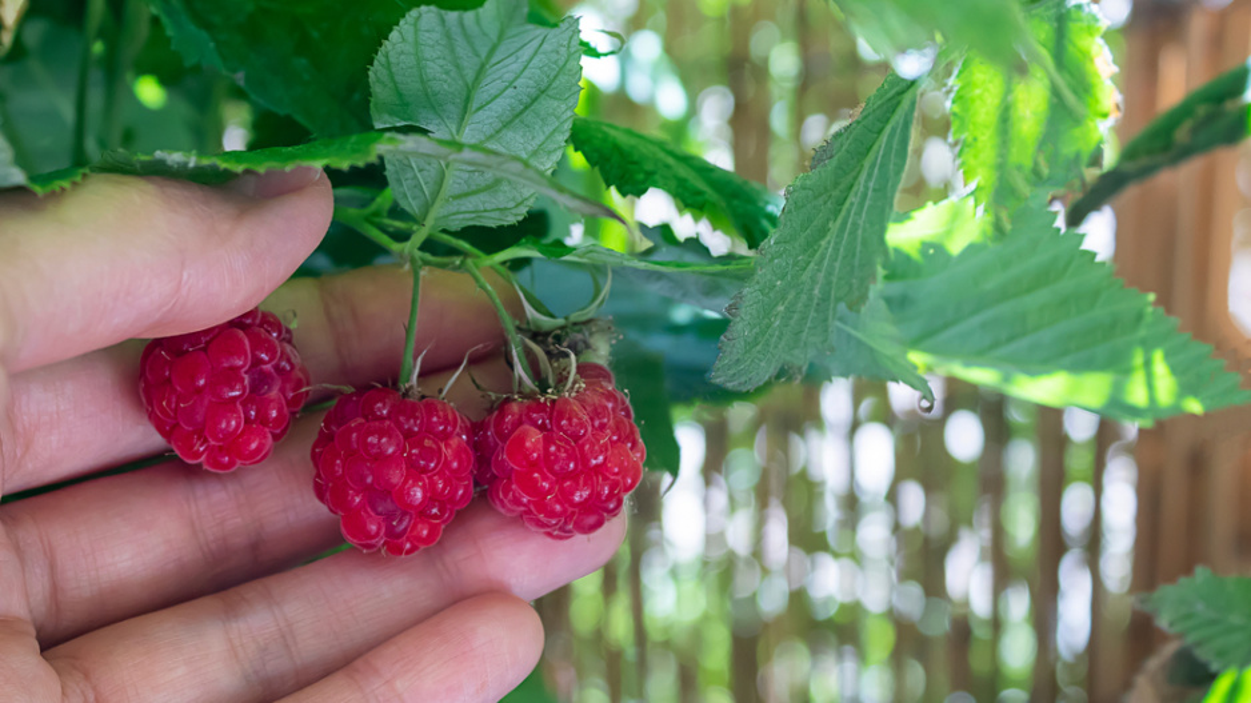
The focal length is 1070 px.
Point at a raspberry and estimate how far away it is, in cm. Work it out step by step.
Pixel: (562, 456)
Edge pixels: (487, 491), (634, 423)
Span in the image = sqrt((634 - 487)^2 + (491 - 423)^2) = 162 px
Actual span ≈ 2.2 cm
Distance = focal length * actual span / span in the image = 1070 * 2.2 / 162 = 14.5 cm
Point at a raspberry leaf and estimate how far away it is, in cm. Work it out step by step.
Pixel: (822, 246)
Edge pixels: (742, 390), (910, 83)
Span in the image = sqrt((910 - 742)^2 + (390 - 83)^2) = 350 px
Actual span ≈ 3.9 cm
Distance = focal length * actual span / span in the image = 1070 * 3.9 / 350 = 11.9 cm
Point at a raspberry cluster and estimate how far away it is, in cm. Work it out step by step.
Pixel: (399, 438)
Edge pixels: (143, 390), (635, 482)
Span in the image = sqrt((635 - 143)^2 + (482 - 390)^2) = 501 px
Actual span ≈ 6.8 cm
Distance = focal length * actual span / span in the image = 1070 * 6.8 / 501 = 14.5 cm
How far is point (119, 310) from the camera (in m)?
0.127
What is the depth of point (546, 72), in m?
0.121
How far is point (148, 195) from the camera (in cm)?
12.2
